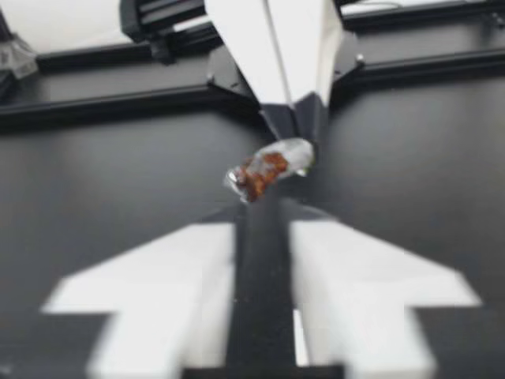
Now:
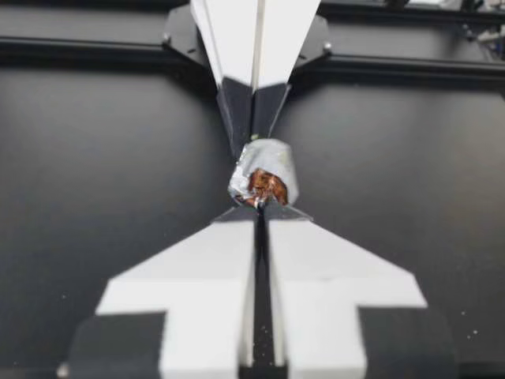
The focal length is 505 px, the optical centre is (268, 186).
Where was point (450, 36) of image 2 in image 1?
[480, 27]
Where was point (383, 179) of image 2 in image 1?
[430, 173]
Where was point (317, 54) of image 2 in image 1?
[351, 66]
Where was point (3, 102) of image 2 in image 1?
[77, 158]
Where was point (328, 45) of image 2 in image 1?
[360, 57]
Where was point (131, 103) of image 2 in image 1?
[187, 141]
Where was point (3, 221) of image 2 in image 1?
[92, 259]
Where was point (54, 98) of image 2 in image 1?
[120, 147]
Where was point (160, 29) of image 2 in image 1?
[203, 71]
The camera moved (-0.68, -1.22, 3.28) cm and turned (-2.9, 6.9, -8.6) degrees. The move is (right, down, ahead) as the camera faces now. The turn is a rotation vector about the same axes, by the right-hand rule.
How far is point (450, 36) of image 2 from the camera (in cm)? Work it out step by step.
In image 1: (480, 27)
Lens distortion: small
Corrected for the turn = (480, 27) rotated by (2.9, -6.9, 8.6) degrees = (437, 35)
Parallax in x = 437 − 450 = -13 px
Pixels from centre = 437 − 268 = 169 px
Depth = (focal length × move right − pixels from centre × move ahead) / parallax = (505 × (-0.68) − 169 × 3.28) / (-13) = (-343.4 − 554.32) / (-13) = -897.72 / (-13) = 69.1 cm
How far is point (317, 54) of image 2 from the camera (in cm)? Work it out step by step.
In image 1: (351, 66)
Lens distortion: small
Corrected for the turn = (351, 66) rotated by (2.9, -6.9, 8.6) degrees = (309, 50)
Parallax in x = 309 − 317 = -8 px, too small to triangulate
Depth by eye ≈ 57.4 cm
